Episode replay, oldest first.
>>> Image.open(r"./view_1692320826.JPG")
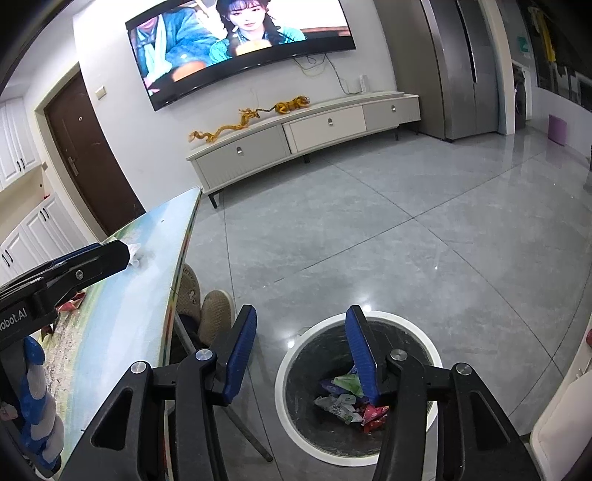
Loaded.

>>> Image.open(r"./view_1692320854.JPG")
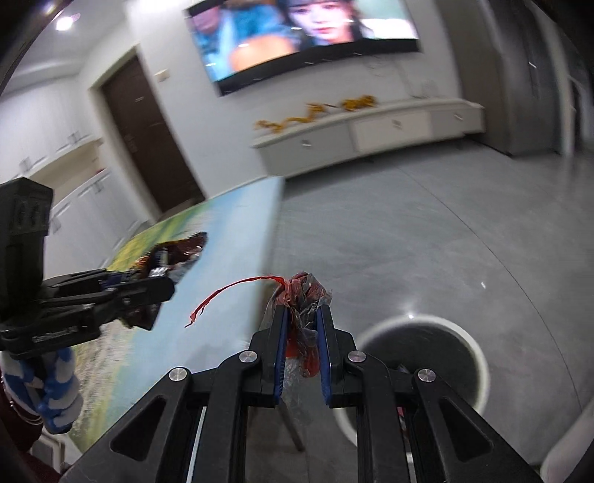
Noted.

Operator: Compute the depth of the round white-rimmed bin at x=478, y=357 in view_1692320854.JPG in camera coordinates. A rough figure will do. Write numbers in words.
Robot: Two hundred forty-four millimetres.
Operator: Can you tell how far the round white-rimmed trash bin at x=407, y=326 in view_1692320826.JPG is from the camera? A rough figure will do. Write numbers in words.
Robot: Three hundred eight millimetres.
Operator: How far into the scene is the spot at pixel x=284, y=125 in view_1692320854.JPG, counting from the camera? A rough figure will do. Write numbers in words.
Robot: One thousand three hundred ninety-one millimetres.
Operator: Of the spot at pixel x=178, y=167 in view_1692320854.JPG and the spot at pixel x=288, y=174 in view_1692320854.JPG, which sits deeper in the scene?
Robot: The spot at pixel x=178, y=167 in view_1692320854.JPG.
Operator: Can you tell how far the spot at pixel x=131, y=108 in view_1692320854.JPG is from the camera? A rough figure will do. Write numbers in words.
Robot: One thousand six hundred thirty-six millimetres.
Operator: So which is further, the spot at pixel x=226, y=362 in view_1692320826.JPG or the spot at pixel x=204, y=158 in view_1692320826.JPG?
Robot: The spot at pixel x=204, y=158 in view_1692320826.JPG.
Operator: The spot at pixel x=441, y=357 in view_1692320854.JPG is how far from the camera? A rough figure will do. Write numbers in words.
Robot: Three hundred thirty-three millimetres.
